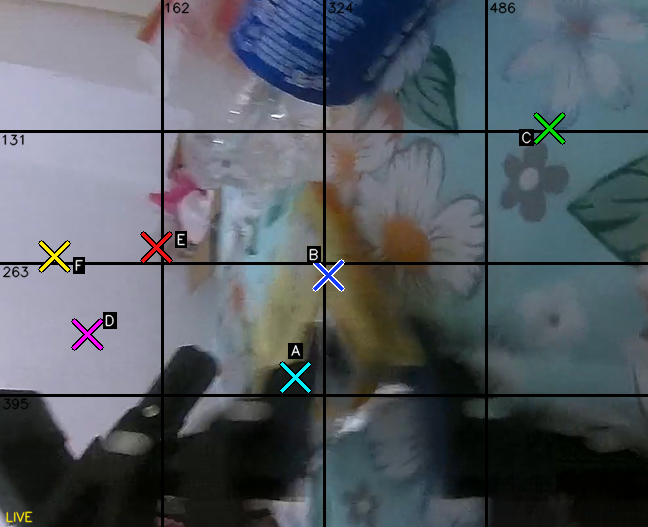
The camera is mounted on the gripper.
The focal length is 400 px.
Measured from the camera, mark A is 0.1 metres away.
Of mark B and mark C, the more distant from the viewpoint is mark B.
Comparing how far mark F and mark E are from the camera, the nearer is mark F.
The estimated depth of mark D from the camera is 1.3 metres.
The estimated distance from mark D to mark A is 1.6 metres.
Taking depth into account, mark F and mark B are 1.6 metres apart.
